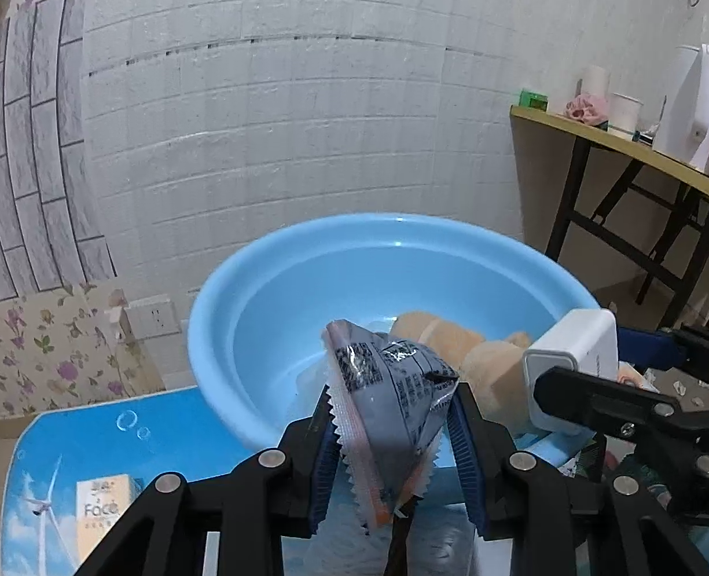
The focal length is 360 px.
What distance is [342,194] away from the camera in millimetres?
703

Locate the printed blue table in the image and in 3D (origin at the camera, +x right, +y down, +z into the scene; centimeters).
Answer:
(104, 433), at (-20.3, 11.1, 21.3)

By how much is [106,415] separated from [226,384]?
0.18 meters

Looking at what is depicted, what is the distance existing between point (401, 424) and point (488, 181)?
818mm

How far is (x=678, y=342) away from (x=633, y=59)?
1190 mm

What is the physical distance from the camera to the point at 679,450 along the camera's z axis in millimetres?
59

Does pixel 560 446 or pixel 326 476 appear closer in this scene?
pixel 326 476

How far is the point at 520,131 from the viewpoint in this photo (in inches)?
29.05

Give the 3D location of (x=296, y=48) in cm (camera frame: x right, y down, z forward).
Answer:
(-11.4, -41.6, 51.5)

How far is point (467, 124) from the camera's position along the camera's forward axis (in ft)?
2.27

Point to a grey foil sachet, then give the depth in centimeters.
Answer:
(393, 404), 9.3 centimeters

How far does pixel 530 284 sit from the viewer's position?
0.25 metres

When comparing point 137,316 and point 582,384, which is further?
point 137,316

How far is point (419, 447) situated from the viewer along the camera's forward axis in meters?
0.10

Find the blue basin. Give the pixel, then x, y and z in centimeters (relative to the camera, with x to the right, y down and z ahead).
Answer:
[254,318], at (-7.0, 2.0, 24.1)

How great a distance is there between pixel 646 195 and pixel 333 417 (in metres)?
0.89

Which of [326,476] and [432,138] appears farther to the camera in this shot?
[432,138]

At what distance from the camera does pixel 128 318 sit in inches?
26.33

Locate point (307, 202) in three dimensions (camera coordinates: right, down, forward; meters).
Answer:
(-0.096, -0.169, 0.686)

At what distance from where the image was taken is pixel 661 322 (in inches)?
21.31
